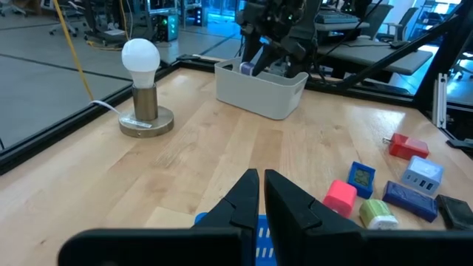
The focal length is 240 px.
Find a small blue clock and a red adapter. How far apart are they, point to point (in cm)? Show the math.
Small blue clock: pixel (362, 172), depth ≈ 37.7 cm
Red adapter: pixel (406, 147), depth ≈ 44.1 cm
Gap across the image ≈ 12.2 cm
Depth gap = 44.1 − 37.7 = 6.4 cm
Total distance = √(gap across the image² + depth gap²) = √(12.2² + 6.4²) = 13.8 cm
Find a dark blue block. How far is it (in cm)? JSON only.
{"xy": [400, 196], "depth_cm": 33.1}
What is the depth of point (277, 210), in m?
0.082
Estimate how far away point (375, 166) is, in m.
0.418
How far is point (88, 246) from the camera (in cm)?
3.6
